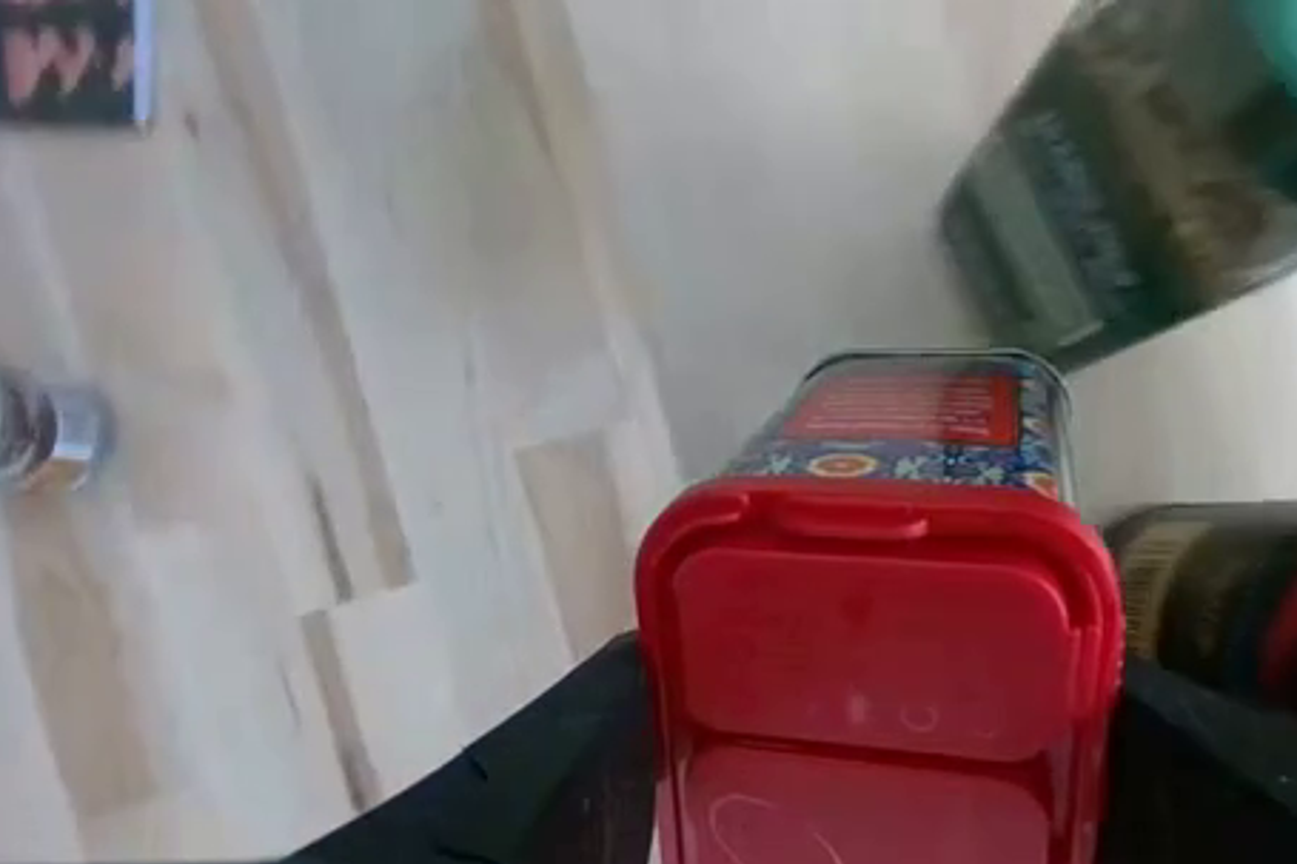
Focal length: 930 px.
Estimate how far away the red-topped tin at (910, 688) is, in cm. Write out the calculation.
Actual size ~ 4.4 cm
Edges: (651, 688), (1118, 688)
Apparent size = 1118 - 651 = 467 px
Distance from the camera = focal length * actual size / apparent size = 930 * 4.4 / 467 = 8.8 cm
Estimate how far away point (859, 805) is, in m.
0.09
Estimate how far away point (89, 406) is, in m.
0.31
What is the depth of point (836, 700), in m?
0.09
